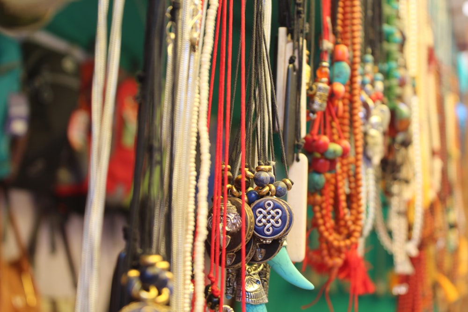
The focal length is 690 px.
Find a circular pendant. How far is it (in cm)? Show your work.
Pixel: (233, 223)
Edge pixels: (230, 251), (236, 197)
Apparent span = sqrt((236 - 230)**2 + (251 - 197)**2) = 54 px
Actual span ~ 2.9 cm
Depth = focal length * actual span / apparent span = 690 * 2.9 / 54 = 37.1 cm
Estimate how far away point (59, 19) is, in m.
0.62
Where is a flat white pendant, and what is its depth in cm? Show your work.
Pixel: (298, 209)
Edge pixels: (296, 261), (300, 154)
Apparent span = sqrt((300 - 296)**2 + (261 - 154)**2) = 107 px
Actual span ~ 6.7 cm
Depth = focal length * actual span / apparent span = 690 * 6.7 / 107 = 43.2 cm
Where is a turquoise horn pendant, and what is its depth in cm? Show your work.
Pixel: (289, 270)
Edge pixels: (275, 256), (310, 290)
Apparent span = sqrt((310 - 275)**2 + (290 - 256)**2) = 49 px
Actual span ~ 2.9 cm
Depth = focal length * actual span / apparent span = 690 * 2.9 / 49 = 40.8 cm
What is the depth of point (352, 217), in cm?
48.9
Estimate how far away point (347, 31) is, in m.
0.51
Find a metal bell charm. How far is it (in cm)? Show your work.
Pixel: (320, 96)
Edge pixels: (317, 111), (325, 78)
Apparent span = sqrt((325 - 317)**2 + (111 - 78)**2) = 34 px
Actual span ~ 2.3 cm
Depth = focal length * actual span / apparent span = 690 * 2.3 / 34 = 46.7 cm
